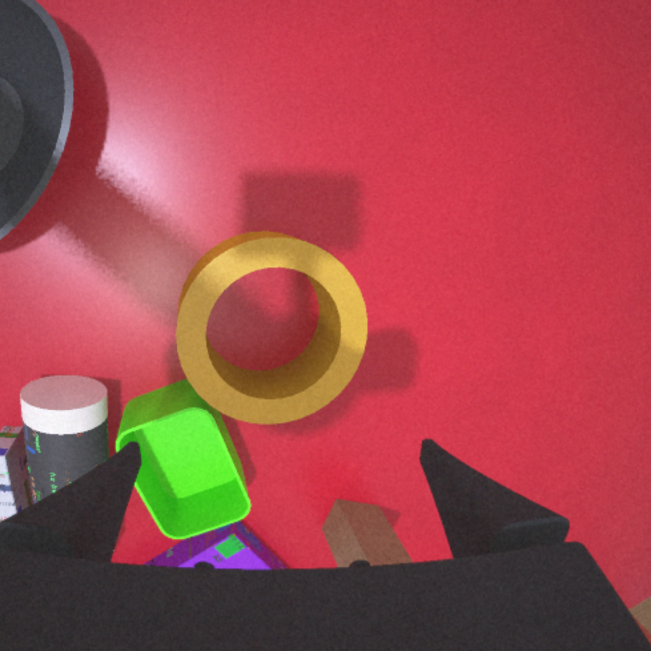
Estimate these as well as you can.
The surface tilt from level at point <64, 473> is 8 deg.
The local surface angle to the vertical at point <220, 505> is 0 deg.
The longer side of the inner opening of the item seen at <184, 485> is 8 centimetres.
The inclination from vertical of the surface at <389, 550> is 0 deg.
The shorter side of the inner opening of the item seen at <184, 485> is 6 centimetres.
